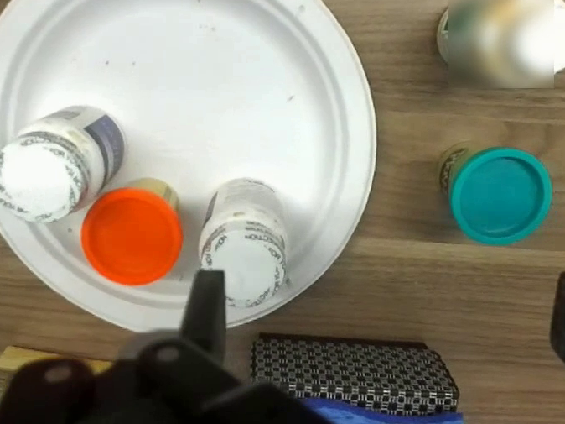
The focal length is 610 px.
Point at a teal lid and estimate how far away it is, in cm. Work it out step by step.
Location: (502, 185)
Endpoints: (449, 196), (551, 196)
Apparent size = 551 − 449 = 102 px
Physical size ≈ 5.2 cm
Distance from the camera = focal length × physical size / apparent size = 610 × 5.2 / 102 = 31.1 cm
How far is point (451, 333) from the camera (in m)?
0.394
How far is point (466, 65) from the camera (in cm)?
30.7
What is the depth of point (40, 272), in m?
0.354
